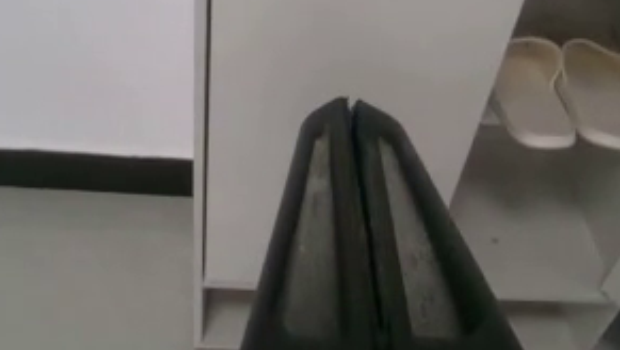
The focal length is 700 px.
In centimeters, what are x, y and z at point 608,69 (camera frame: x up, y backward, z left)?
(13.3, -87.5, -37.4)

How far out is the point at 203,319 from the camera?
94.1 cm

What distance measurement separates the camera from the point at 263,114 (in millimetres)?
675

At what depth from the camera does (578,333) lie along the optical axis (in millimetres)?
1069

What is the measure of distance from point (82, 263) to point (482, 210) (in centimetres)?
61.6

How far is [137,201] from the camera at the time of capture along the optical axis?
3.762 ft

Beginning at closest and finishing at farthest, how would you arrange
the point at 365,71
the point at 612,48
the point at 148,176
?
the point at 365,71, the point at 612,48, the point at 148,176

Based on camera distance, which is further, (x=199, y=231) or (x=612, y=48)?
(x=612, y=48)

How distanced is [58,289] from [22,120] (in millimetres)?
268

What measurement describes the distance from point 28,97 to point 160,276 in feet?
1.112

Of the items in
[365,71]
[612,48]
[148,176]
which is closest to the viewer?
[365,71]

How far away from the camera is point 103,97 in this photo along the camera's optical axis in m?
1.049

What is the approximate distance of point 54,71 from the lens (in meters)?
1.009

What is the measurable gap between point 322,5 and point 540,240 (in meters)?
0.593

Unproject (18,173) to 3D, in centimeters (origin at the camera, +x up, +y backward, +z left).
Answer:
(0.3, -113.1, 48.3)

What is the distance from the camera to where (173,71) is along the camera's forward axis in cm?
102.2

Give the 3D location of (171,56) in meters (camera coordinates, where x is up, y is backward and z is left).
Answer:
(0.173, -1.004, 0.203)

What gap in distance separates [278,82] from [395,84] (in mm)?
113

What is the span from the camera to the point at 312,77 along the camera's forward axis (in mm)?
650

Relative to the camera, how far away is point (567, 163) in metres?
1.115

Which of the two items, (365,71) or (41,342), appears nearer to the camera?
(365,71)

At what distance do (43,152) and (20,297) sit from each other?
234 millimetres

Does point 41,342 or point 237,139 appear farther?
point 41,342
